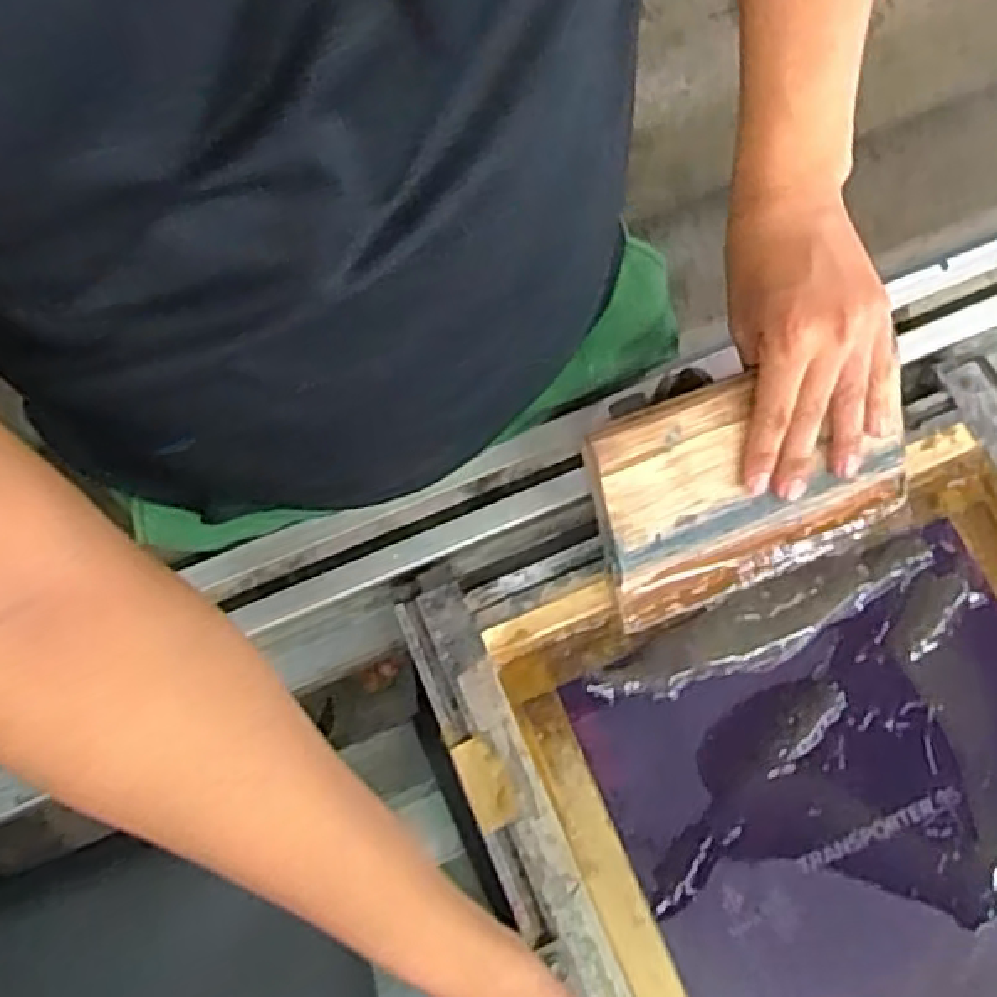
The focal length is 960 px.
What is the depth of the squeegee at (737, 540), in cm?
52.3
